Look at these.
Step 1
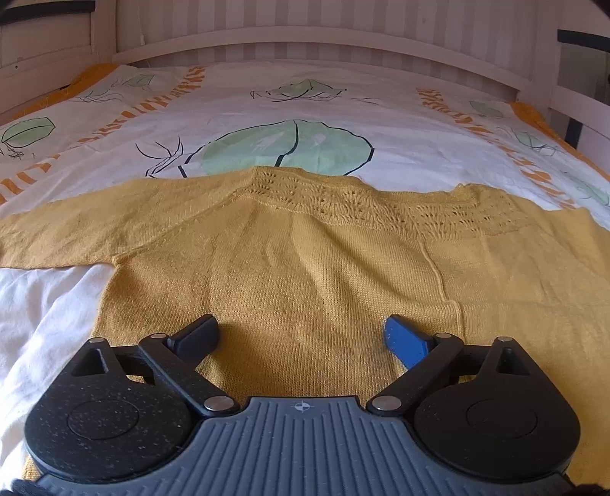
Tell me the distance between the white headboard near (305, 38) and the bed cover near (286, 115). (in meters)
0.63 m
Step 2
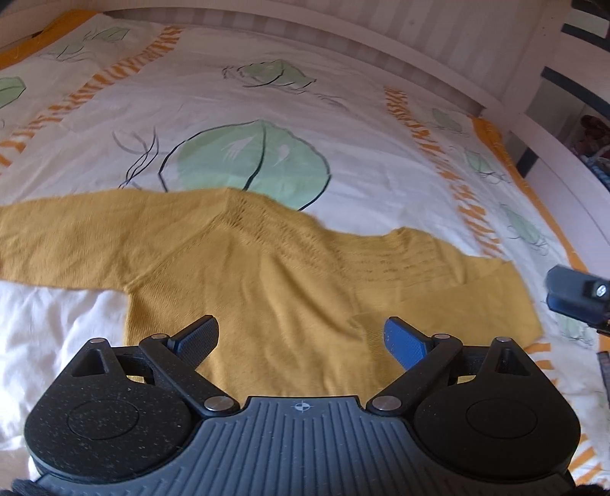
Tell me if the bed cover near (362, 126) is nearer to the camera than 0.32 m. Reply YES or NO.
NO
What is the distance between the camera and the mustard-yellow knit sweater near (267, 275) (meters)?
0.26 m
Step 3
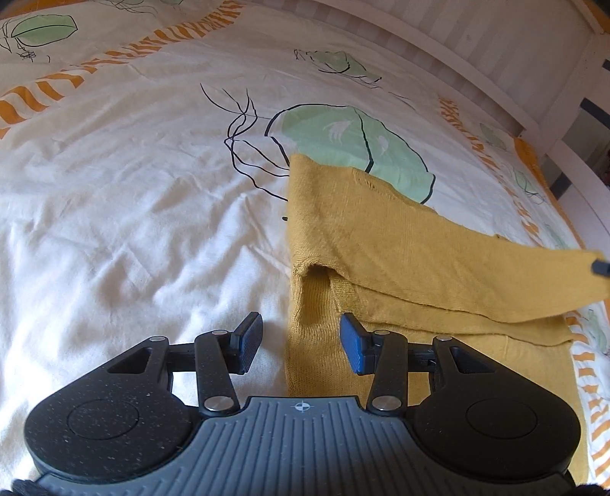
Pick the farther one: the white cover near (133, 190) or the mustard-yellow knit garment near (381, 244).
the mustard-yellow knit garment
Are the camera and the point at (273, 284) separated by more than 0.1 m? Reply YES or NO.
YES
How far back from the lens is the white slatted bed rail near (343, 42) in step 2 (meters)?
0.85 m
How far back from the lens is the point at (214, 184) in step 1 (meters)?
0.26 m
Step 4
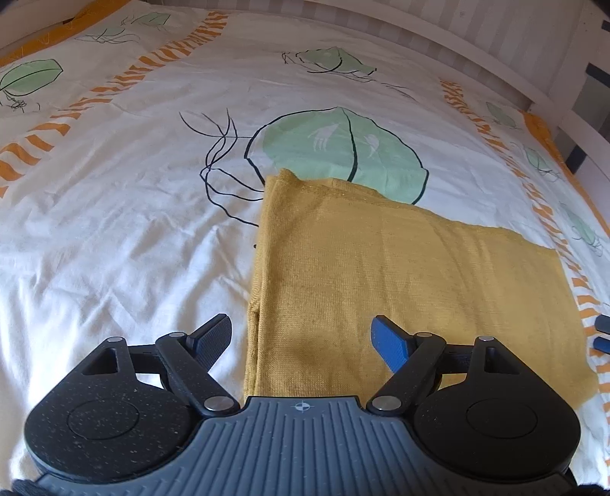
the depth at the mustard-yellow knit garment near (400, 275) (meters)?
0.22 m
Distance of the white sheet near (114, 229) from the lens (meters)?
0.20 m
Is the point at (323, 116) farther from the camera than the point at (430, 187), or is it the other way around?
the point at (323, 116)
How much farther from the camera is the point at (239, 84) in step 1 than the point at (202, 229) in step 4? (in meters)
0.58 m
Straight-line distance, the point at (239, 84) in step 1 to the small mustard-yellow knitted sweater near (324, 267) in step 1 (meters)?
0.88 m
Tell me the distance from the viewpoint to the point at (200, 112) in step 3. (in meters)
0.28 m
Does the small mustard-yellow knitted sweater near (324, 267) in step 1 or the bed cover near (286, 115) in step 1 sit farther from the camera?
the bed cover
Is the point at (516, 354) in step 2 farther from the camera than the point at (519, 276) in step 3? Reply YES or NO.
NO
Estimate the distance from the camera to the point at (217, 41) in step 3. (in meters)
0.48 m
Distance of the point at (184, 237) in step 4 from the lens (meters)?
0.21 m
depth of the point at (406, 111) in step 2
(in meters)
0.82 m
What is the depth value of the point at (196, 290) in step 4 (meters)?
0.18 m
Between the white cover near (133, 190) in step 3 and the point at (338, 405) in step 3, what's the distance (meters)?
0.19 m
